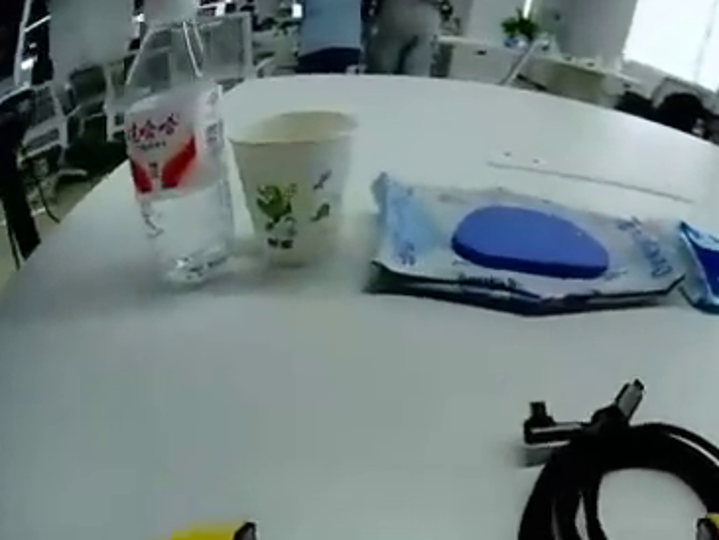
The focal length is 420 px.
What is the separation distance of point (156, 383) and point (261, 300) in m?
0.076

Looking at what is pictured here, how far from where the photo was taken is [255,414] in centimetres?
17.2

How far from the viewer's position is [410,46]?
2.358 m

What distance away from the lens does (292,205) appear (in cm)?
23.4

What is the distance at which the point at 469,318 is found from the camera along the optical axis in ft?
0.718

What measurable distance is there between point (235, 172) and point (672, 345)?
15.73 inches

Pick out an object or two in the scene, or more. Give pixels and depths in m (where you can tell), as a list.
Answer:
- paper cup [290,186]: 0.226 m
- clear water bottle [180,140]
- coiled black cable [621,529]
- white round table [266,397]: 0.179 m

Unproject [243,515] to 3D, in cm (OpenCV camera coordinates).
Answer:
(-4.9, 8.7, 13.3)

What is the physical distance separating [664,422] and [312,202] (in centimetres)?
22.2

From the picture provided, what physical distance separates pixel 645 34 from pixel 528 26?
140.7 centimetres

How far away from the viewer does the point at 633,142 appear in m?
0.614

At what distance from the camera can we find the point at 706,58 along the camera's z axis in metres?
2.254

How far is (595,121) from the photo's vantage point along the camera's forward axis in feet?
2.319

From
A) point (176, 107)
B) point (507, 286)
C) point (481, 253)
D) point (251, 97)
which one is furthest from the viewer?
point (251, 97)

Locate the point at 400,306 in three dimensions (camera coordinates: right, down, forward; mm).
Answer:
(23, 20, 228)

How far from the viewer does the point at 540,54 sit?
2772 mm

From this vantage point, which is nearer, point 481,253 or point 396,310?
point 396,310

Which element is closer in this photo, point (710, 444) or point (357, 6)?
point (710, 444)
